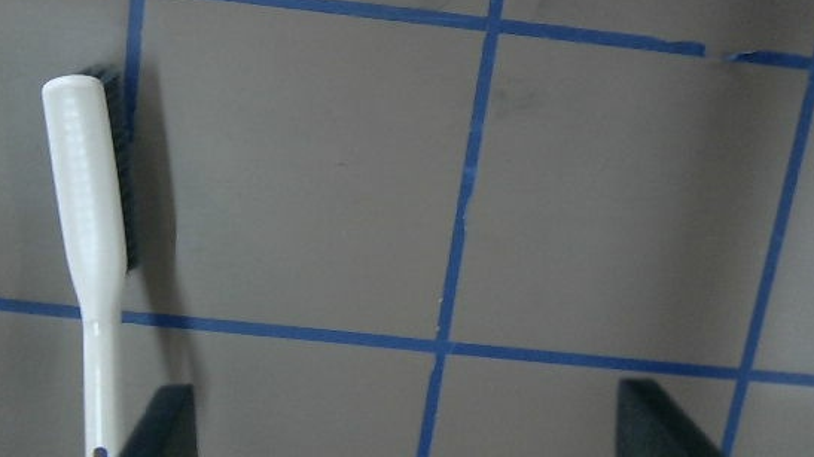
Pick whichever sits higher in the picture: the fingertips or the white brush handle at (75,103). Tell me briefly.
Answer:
In the picture, the white brush handle at (75,103) appears higher than the fingertips.
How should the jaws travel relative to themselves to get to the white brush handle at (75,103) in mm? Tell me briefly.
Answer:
181 mm to the left, 61 mm up and 267 mm forward in the hand's frame.
